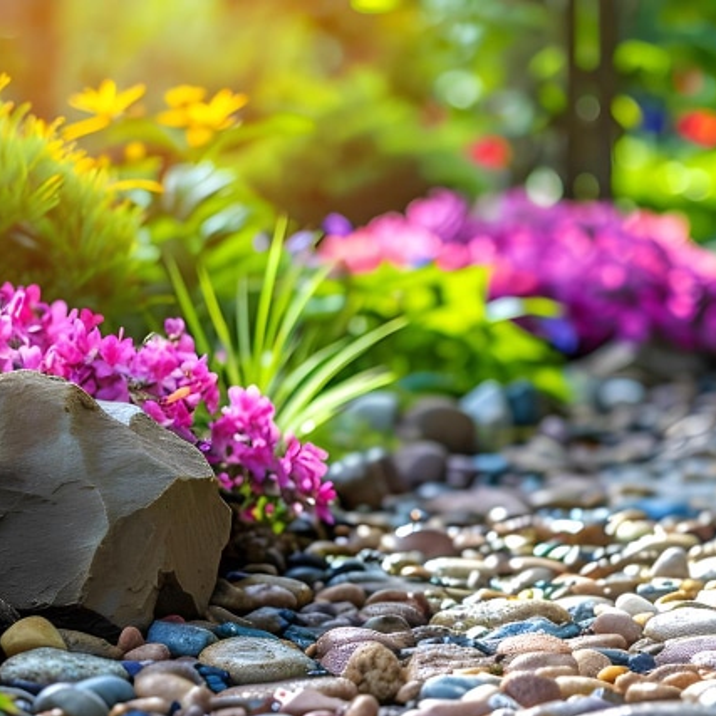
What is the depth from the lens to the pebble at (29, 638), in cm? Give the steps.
Edges: (0, 644), (63, 637)
Physical size across the view ~ 11.6 cm
Apparent size = sqrt((63 - 0)**2 + (644 - 637)**2) = 63 px
Focal length ~ 1590 px
Distance from the camera = focal length * physical size / apparent size = 1590 * 11.6 / 63 = 292.8 cm
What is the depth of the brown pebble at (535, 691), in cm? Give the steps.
Edges: (502, 692), (555, 679)
Physical size across the view ~ 9.1 cm
Apparent size = sqrt((555 - 502)**2 + (692 - 679)**2) = 55 px
Distance from the camera = focal length * physical size / apparent size = 1590 * 9.1 / 55 = 263.1 cm
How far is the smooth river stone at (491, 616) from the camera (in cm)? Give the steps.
Edges: (429, 621), (568, 612)
Physical size across the view ~ 29.1 cm
Apparent size = sqrt((568 - 429)**2 + (621 - 612)**2) = 139 px
Distance from the camera = focal length * physical size / apparent size = 1590 * 29.1 / 139 = 332.9 cm
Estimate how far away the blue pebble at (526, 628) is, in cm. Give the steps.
Edges: (490, 631), (581, 629)
Physical size across the view ~ 18.3 cm
Apparent size = sqrt((581 - 490)**2 + (631 - 629)**2) = 91 px
Distance from the camera = focal length * physical size / apparent size = 1590 * 18.3 / 91 = 319.7 cm
